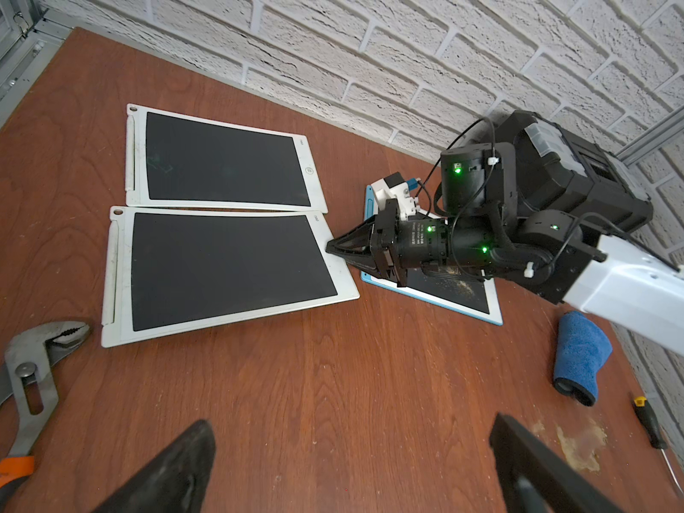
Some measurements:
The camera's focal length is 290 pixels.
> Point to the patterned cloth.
not found
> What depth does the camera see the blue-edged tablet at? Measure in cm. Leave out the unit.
48.8
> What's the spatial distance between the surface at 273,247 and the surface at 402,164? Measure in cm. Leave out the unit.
34.7
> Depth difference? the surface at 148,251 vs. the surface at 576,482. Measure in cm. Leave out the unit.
26.1
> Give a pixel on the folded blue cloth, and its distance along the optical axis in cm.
581,355, 47.0 centimetres
